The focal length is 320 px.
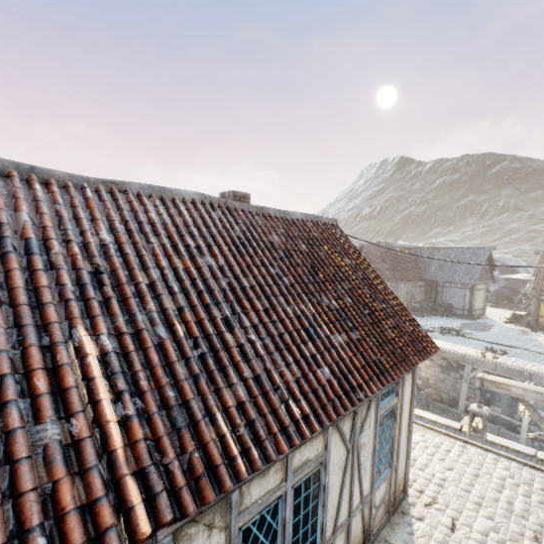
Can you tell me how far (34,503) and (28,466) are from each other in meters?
0.25

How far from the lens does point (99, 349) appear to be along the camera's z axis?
3.08 metres

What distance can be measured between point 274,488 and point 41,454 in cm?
227

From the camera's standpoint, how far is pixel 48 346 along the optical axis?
2859mm

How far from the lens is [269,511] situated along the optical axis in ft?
10.9

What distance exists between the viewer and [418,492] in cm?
647

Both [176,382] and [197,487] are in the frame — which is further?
[176,382]

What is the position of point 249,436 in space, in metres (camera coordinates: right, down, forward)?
(-0.22, 1.71, 3.22)

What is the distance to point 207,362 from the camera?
3.54 meters

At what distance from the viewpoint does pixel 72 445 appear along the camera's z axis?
2.44 metres

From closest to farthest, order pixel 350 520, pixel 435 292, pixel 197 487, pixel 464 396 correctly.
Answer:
pixel 197 487 < pixel 350 520 < pixel 464 396 < pixel 435 292

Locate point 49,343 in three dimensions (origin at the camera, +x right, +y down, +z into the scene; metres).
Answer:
(-1.95, 0.64, 2.87)

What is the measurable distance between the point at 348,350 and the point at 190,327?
2639mm

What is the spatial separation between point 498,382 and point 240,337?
4.58 metres

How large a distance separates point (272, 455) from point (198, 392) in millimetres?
994

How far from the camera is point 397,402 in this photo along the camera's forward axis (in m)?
5.63

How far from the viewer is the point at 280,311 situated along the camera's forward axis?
4820mm

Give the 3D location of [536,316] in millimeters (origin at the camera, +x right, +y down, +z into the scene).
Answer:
(19775, 3341, 22413)

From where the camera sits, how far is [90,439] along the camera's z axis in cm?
249

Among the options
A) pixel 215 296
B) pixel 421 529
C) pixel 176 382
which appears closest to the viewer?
pixel 176 382

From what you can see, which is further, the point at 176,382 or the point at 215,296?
the point at 215,296

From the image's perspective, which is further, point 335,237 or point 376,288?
point 335,237

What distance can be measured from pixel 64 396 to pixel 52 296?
104 cm
